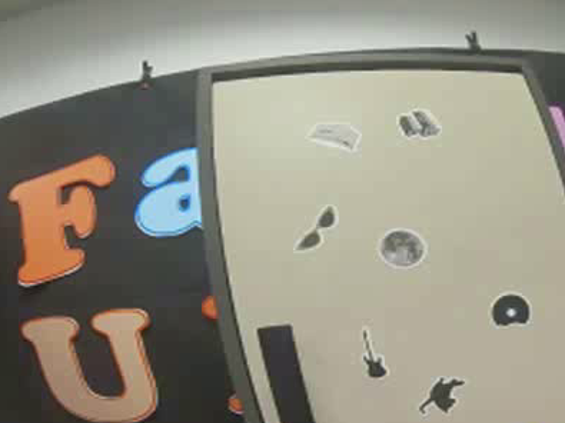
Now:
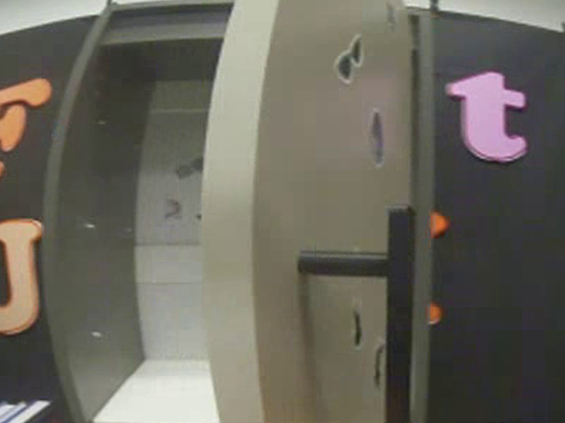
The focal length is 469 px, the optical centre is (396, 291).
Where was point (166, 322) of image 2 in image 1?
hidden
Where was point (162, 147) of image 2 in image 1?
hidden
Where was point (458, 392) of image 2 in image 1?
out of view
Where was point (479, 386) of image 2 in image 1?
out of view
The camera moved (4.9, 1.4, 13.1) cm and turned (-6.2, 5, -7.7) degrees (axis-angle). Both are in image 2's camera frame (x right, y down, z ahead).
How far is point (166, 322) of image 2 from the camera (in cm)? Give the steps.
In image 1: hidden, so can't triangulate
Estimated depth ≈ 74.2 cm
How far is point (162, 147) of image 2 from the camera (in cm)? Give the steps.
In image 1: hidden, so can't triangulate
Estimated depth ≈ 70.0 cm
